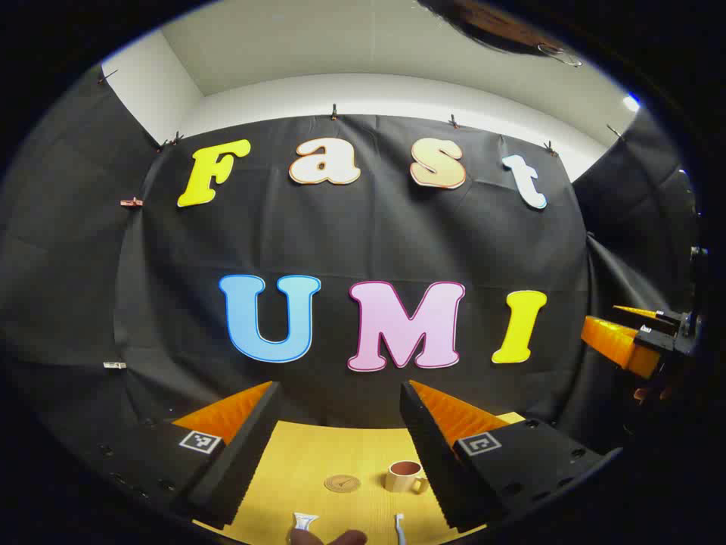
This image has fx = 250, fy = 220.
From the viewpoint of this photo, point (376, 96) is 770 millimeters away.
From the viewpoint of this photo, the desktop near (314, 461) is 486 millimeters away.
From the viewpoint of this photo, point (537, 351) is 701 millimeters away.
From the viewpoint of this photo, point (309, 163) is 707 millimeters away.
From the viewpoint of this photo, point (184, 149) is 684 millimeters away.
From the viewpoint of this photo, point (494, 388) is 705 millimeters away.
